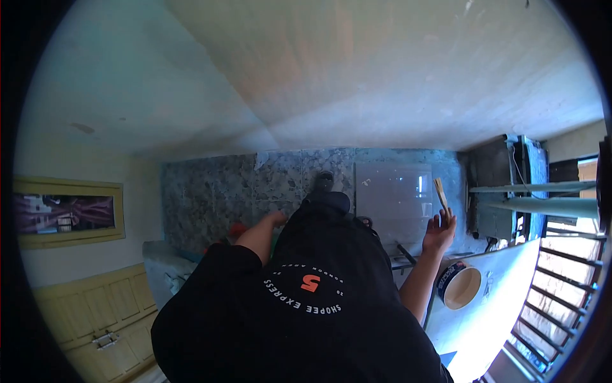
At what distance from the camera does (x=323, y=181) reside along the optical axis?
1.351 meters

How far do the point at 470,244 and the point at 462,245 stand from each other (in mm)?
102

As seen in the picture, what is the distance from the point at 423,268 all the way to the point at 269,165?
4.422 ft

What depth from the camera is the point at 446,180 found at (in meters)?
1.306

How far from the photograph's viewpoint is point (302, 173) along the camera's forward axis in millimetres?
1494

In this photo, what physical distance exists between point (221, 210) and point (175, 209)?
2.078 ft

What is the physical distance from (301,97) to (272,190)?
3.127ft

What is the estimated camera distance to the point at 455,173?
1.293 metres

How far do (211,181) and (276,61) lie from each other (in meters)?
1.484

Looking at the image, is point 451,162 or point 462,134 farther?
point 451,162

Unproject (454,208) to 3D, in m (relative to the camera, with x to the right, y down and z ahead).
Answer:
(1.129, 0.175, 1.266)

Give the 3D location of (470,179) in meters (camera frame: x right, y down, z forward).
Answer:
(1.328, -0.056, 1.268)

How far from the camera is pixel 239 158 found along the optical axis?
158.1 cm

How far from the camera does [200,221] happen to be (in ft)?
5.451

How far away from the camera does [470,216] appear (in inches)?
48.70

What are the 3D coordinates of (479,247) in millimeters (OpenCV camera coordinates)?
(1455, 533, 1196)

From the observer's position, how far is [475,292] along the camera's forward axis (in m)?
0.519

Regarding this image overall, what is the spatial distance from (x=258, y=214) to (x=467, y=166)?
5.981ft

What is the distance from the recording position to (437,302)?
0.588m
